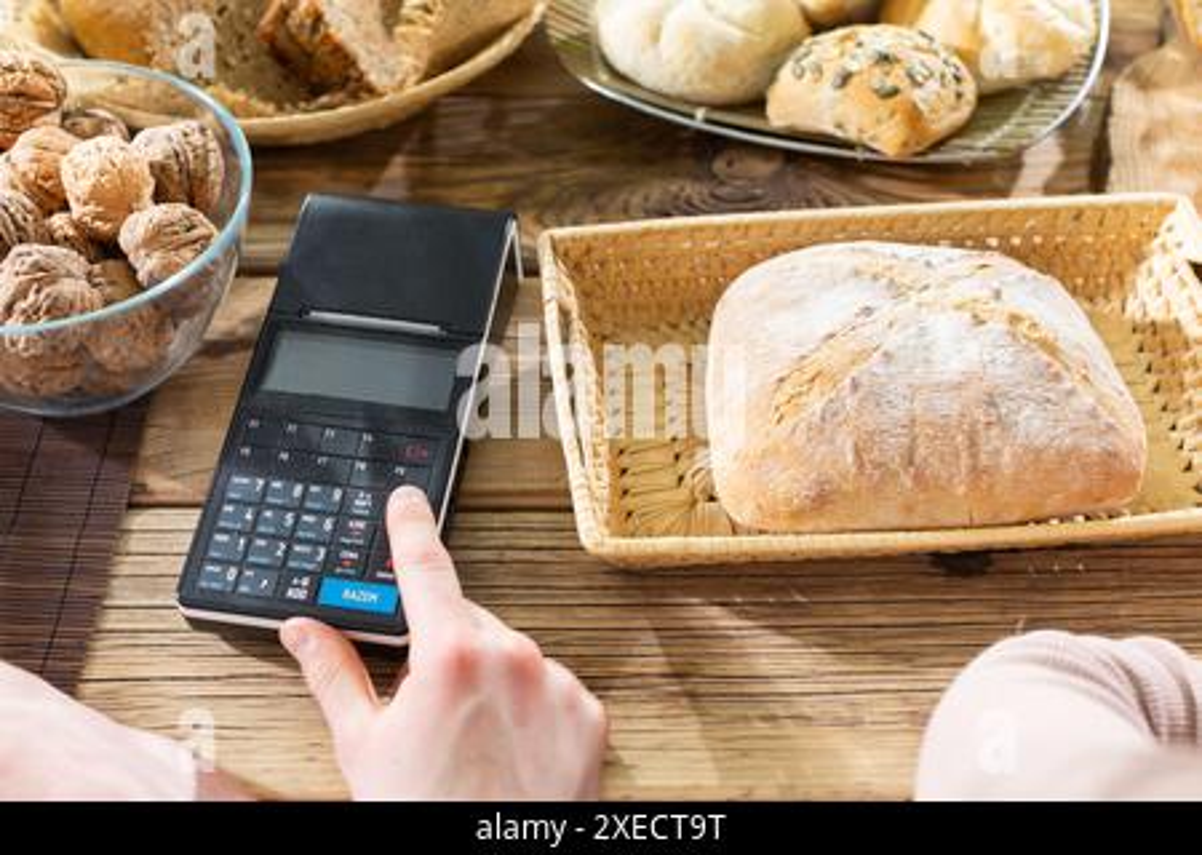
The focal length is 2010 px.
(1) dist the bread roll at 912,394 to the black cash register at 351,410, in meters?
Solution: 0.247
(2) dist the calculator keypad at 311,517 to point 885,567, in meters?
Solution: 0.251
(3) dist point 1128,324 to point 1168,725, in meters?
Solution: 0.248
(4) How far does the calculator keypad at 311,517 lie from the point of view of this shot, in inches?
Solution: 34.0
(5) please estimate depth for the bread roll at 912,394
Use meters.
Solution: 0.859
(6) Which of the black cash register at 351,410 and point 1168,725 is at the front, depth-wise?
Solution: point 1168,725
